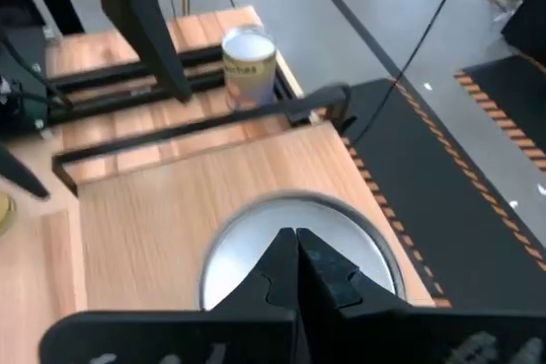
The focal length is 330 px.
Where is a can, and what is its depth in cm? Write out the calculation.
Pixel: (249, 46)
Endpoints: (224, 69), (275, 64)
Size in the image = sqrt((275 - 224)^2 + (69 - 64)^2) = 51 px
Actual size: about 6.2 cm
Distance from the camera = focal length * actual size / size in the image = 330 * 6.2 / 51 = 40.1 cm
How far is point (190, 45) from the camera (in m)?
0.528
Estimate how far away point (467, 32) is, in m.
1.997
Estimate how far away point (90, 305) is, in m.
0.190
